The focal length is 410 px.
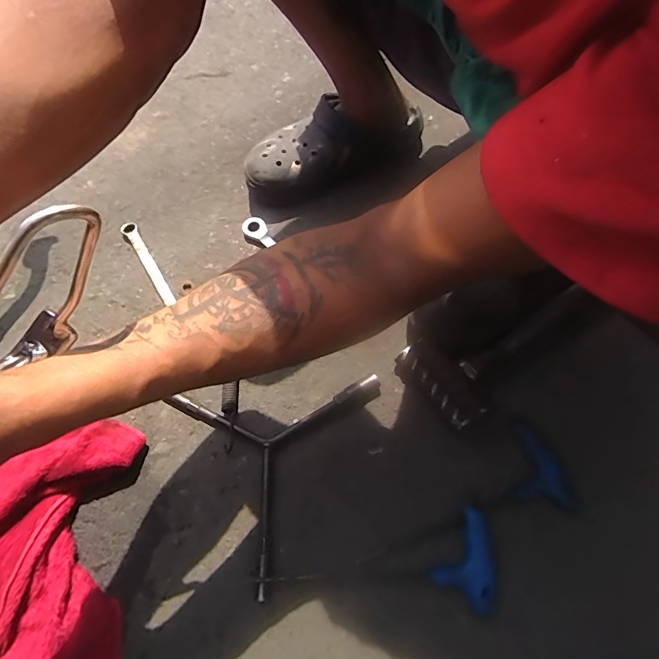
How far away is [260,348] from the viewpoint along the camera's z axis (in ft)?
0.722

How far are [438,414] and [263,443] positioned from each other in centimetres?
17.5

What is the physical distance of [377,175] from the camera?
1.854 ft

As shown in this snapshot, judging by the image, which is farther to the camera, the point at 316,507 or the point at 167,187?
the point at 167,187

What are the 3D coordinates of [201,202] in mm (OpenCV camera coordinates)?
(-174, -173, 559)

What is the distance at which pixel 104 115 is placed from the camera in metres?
0.223

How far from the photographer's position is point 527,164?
15.7cm

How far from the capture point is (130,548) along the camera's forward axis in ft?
1.257

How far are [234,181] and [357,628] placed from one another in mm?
533

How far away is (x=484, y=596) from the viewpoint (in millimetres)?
335

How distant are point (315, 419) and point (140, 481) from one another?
0.183 m

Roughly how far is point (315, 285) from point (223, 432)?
0.251 meters

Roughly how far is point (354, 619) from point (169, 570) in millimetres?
172

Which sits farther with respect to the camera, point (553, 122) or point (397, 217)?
point (397, 217)

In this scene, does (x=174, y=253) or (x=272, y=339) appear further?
(x=174, y=253)

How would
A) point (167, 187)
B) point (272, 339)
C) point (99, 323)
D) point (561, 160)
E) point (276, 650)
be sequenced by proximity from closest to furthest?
point (561, 160), point (272, 339), point (276, 650), point (99, 323), point (167, 187)

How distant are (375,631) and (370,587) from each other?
0.108 feet

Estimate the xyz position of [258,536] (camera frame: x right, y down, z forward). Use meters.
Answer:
(-0.065, 0.190, 0.376)

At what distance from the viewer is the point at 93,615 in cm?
35.3

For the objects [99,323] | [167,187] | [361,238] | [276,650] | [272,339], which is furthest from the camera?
[167,187]

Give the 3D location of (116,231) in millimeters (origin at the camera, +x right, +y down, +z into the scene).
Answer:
(-280, -129, 538)

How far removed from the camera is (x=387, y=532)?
1.245 ft

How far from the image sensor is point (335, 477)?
400 mm
